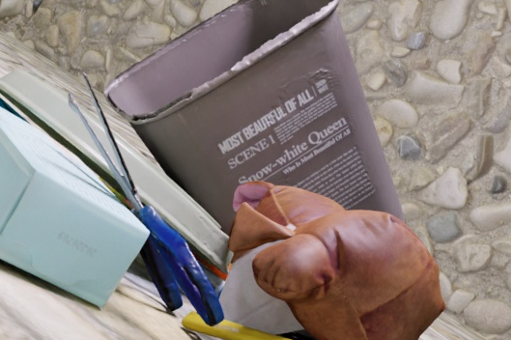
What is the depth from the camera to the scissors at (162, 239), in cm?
49.8
